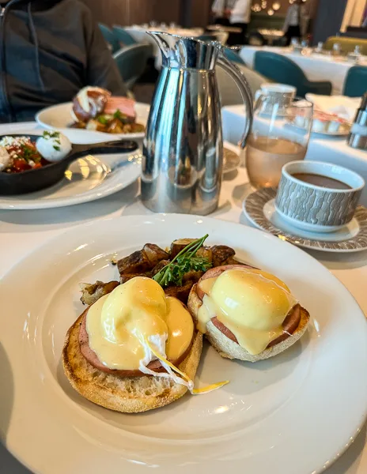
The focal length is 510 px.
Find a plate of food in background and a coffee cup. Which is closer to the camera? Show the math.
Plate of food in background: at (96, 117), depth ≈ 92.8 cm
Coffee cup: at (318, 195), depth ≈ 60.3 cm
Depths: 60.3 < 92.8
Closer: coffee cup
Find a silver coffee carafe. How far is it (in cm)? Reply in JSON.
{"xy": [187, 127], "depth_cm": 60.5}
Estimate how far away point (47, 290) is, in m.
0.531
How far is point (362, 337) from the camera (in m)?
0.491
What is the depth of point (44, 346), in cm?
48.8
